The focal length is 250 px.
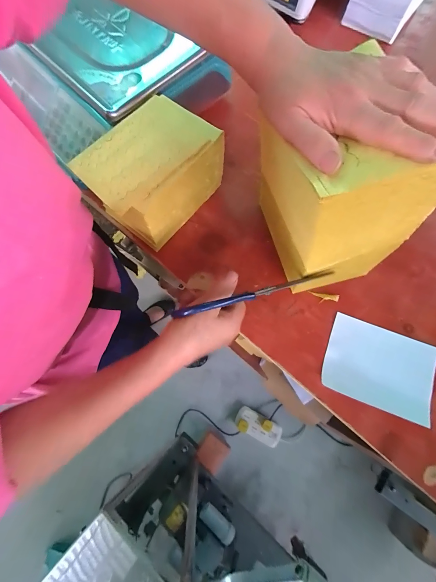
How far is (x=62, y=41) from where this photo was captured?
0.37 m

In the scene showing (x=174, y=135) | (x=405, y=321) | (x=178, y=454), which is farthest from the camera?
(x=178, y=454)

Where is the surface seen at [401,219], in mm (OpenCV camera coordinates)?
(181, -70, 243)

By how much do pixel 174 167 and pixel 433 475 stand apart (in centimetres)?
51.4

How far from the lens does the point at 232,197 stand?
1.386 feet

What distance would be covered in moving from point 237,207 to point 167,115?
16.4cm

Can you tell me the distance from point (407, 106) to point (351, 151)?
1.80 inches

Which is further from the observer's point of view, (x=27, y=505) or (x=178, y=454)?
(x=27, y=505)

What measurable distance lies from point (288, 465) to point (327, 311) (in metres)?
1.04

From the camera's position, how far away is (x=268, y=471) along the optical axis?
1081 millimetres

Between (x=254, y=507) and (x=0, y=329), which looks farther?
(x=254, y=507)

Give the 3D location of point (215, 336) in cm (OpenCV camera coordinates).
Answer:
(-0.3, 5.1, 27.3)

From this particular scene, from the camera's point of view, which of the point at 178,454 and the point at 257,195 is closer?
the point at 257,195

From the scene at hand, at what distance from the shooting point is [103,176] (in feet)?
1.05

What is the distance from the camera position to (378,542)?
936mm

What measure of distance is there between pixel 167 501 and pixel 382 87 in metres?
1.06

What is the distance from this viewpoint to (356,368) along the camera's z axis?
1.139ft

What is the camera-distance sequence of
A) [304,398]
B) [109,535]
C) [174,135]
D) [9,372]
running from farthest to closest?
[109,535]
[304,398]
[174,135]
[9,372]

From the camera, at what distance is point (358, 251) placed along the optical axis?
28.4cm

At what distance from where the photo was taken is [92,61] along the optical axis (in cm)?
36.1

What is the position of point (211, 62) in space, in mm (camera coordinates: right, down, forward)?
(-10, -353, 381)

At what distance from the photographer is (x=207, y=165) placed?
351 millimetres

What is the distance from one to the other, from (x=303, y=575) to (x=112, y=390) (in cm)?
33.5
